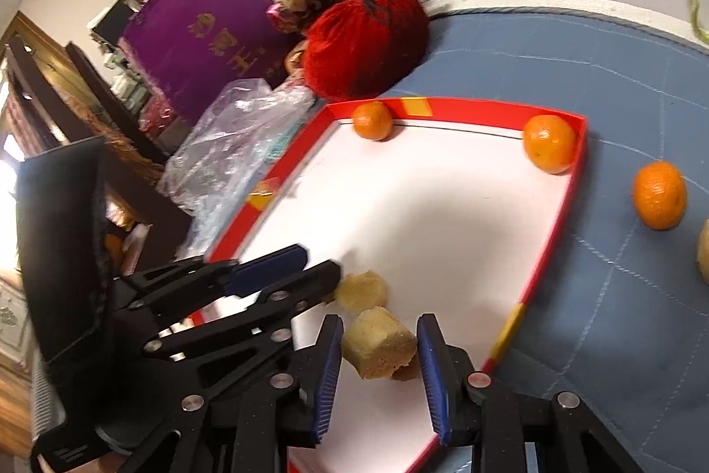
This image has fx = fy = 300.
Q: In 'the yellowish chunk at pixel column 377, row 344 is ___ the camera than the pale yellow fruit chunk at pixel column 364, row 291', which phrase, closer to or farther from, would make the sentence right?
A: closer to
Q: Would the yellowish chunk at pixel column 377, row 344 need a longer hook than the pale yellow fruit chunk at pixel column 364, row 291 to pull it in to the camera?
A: no
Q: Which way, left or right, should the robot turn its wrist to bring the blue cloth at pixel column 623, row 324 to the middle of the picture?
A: right
